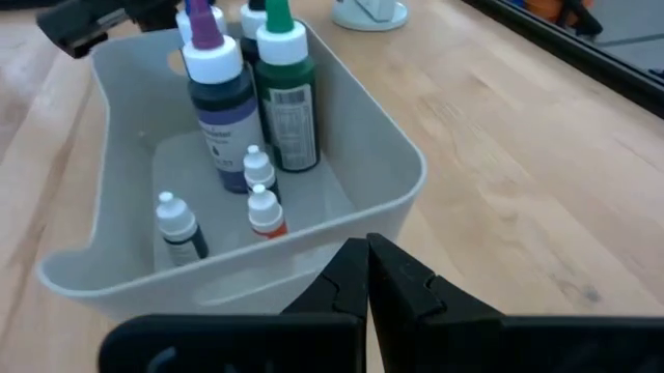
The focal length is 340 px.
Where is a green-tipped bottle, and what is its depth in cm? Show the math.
Position in the image: (284, 72)
Edge pixels: (258, 87), (315, 84)
Size in the image = √((315 − 258)² + (87 − 84)²) = 57 px
True size ≈ 3.3 cm
Distance = focal length × true size / size in the image = 340 × 3.3 / 57 = 19.7 cm
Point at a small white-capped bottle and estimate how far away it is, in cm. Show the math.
Position in the image: (259, 169)
Edge pixels: (244, 178), (275, 172)
Size in the image = √((275 − 244)² + (178 − 172)²) = 32 px
True size ≈ 1.8 cm
Distance = focal length × true size / size in the image = 340 × 1.8 / 32 = 19.1 cm
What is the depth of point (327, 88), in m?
0.213
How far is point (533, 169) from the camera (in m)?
0.255
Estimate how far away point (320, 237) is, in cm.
12.2
